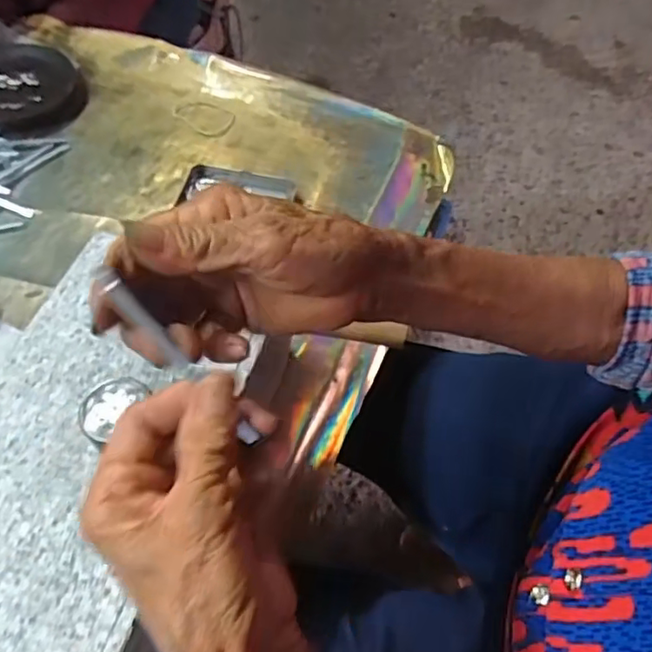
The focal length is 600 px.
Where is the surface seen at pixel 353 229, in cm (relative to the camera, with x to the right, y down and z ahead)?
(1.2, -4.2, 26.2)

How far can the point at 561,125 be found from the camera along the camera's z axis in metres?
1.38

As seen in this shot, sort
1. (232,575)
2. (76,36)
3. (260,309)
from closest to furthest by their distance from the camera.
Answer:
1. (232,575)
2. (260,309)
3. (76,36)

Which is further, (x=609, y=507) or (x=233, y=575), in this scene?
(x=609, y=507)

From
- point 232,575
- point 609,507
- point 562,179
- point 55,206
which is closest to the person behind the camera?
point 232,575

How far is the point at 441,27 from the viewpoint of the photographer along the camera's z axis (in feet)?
5.34

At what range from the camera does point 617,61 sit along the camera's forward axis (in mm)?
1505

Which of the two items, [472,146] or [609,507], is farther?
[472,146]

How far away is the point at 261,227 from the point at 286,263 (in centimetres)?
1.8

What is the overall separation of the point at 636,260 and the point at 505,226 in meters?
0.94

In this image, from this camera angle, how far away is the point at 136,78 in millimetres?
644

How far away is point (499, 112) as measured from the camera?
4.701 ft

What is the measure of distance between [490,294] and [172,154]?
38.0cm

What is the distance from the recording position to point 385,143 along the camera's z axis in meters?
0.58

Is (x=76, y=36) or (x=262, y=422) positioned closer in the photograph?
(x=262, y=422)

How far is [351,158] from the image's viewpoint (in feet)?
1.86

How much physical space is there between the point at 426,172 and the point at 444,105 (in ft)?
3.12

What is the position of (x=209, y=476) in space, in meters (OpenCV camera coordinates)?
(-0.041, 0.054, 0.214)

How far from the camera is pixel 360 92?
4.898 ft

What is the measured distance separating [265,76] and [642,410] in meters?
0.46

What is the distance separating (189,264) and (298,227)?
0.05 metres

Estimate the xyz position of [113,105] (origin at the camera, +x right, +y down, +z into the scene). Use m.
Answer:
(-0.215, -0.223, 0.624)

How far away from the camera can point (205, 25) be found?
3.215ft
